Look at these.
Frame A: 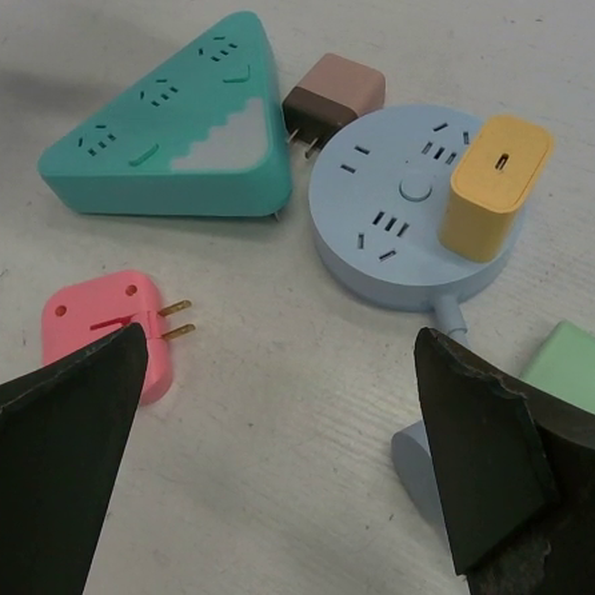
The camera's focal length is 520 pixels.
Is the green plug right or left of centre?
right

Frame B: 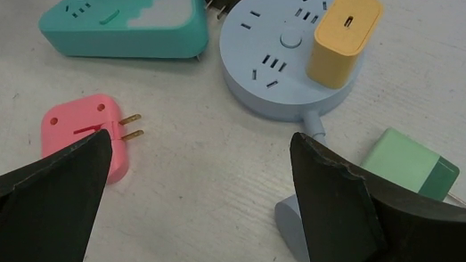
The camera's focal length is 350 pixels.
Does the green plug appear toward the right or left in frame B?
right

